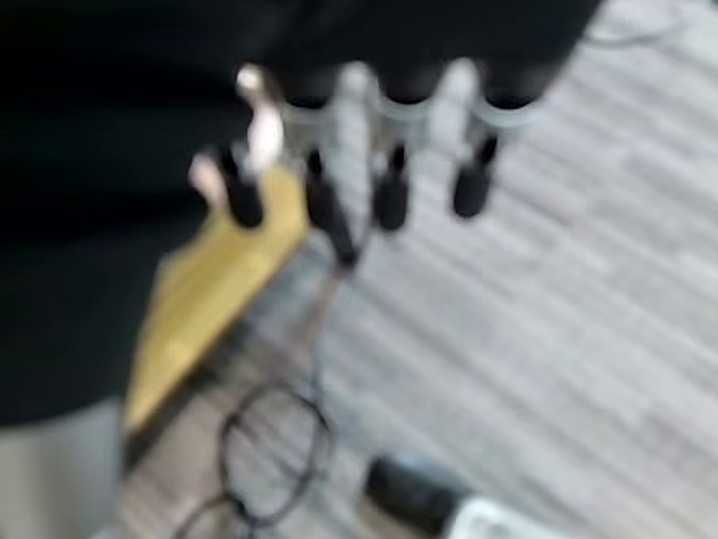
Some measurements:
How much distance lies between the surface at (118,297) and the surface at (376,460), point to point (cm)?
52.2 cm.

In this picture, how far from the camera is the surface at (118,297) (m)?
0.069 m.

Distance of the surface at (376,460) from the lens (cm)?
54.6 cm.

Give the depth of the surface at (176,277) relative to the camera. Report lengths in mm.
533 mm.

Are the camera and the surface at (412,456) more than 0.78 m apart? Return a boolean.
False

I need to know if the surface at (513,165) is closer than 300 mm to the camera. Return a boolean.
False

